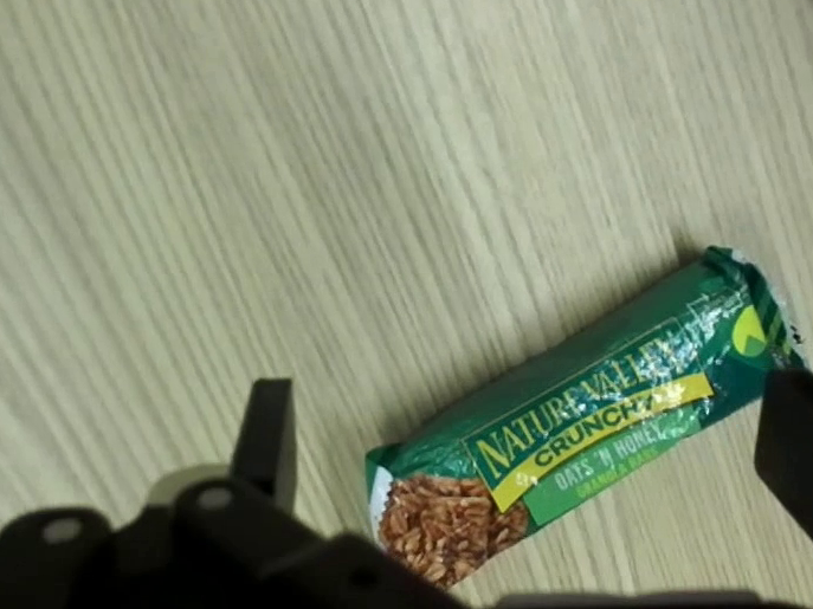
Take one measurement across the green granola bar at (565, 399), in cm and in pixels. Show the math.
Real size: about 4.1 cm
Edge pixels: (538, 354), (616, 482)
Size in pixels = sqrt((616 - 538)^2 + (482 - 354)^2) = 150 px
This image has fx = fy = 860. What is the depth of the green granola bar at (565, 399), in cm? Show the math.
Depth = focal length * real size / size in pixels = 860 * 4.1 / 150 = 23.5 cm
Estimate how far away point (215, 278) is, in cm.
22.8
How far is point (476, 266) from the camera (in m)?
0.24
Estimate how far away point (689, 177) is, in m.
0.24
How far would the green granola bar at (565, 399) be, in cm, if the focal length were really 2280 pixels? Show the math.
Depth = focal length * real size / size in pixels = 2280 * 4.1 / 150 = 62.3 cm
